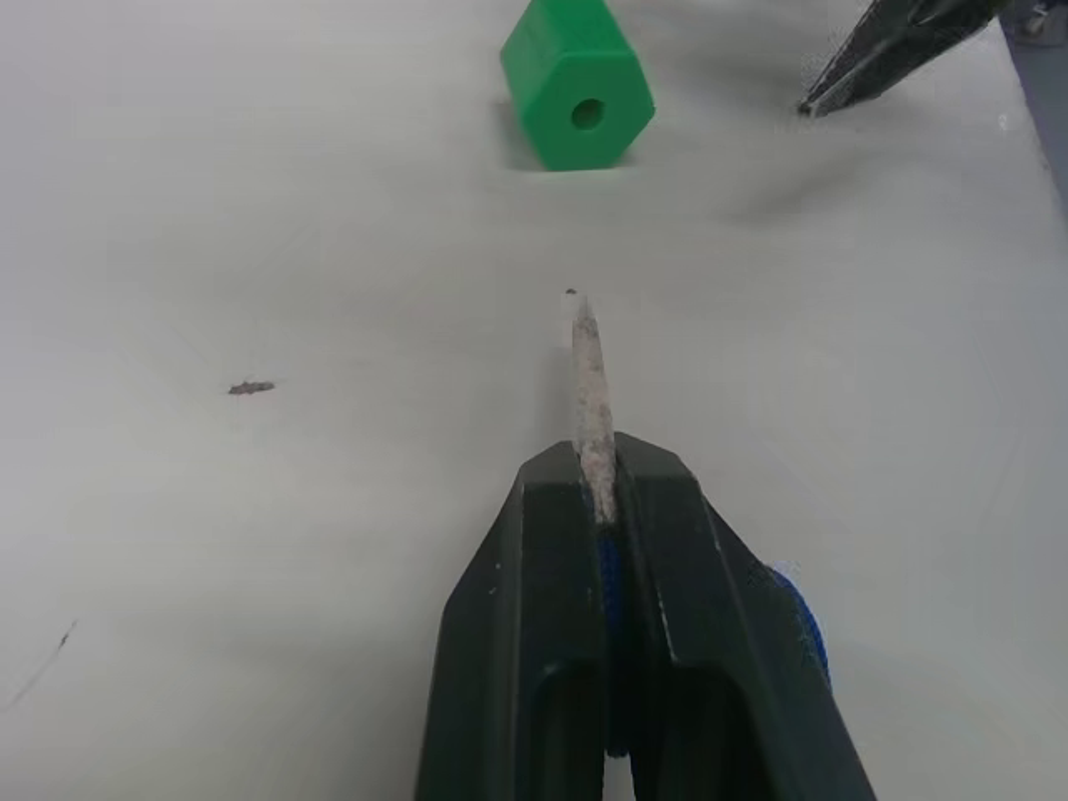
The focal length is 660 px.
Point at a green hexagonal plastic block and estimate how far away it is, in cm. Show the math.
Position in the image: (573, 70)
Edges: (514, 103), (637, 59)
Apparent size = sqrt((637 - 514)^2 + (103 - 59)^2) = 131 px
Physical size: about 3.0 cm
Depth = focal length * physical size / apparent size = 660 * 3.0 / 131 = 15.1 cm
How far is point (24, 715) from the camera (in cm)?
9.4
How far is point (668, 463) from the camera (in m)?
0.080
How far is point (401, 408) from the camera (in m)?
0.125
